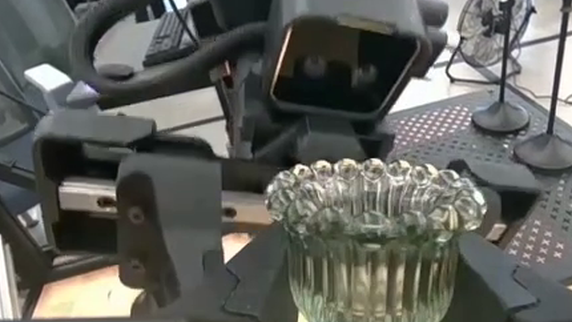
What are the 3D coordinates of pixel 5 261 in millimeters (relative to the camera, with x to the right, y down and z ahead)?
(-374, 134, 606)

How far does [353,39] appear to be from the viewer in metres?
0.139

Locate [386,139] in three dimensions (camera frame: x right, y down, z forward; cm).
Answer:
(4.2, -0.9, 17.6)

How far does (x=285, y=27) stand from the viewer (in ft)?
0.448

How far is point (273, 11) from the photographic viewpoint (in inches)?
6.21

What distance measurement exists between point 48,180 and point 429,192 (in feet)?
0.398

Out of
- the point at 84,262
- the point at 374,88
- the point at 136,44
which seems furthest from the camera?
the point at 136,44

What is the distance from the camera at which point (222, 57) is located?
190 mm

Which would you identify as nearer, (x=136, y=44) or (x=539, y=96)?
(x=136, y=44)

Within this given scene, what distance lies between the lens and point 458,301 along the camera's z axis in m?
0.076

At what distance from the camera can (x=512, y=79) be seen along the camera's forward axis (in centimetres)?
250.9

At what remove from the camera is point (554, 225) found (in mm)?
379

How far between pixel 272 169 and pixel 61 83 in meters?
1.741

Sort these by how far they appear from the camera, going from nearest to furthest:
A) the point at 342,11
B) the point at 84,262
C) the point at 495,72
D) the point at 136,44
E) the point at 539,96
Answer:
the point at 342,11, the point at 84,262, the point at 136,44, the point at 539,96, the point at 495,72

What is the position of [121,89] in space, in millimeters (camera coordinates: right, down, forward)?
(-67, -29, 181)

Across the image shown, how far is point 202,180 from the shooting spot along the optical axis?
14.0cm

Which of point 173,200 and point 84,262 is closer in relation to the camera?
point 173,200

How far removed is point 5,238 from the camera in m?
0.612

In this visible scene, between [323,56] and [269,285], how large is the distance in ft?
0.319

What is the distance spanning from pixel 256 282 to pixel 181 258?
0.071 m

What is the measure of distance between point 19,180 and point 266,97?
0.525m

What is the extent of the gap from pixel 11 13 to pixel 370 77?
289.8cm

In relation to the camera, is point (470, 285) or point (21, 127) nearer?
point (470, 285)
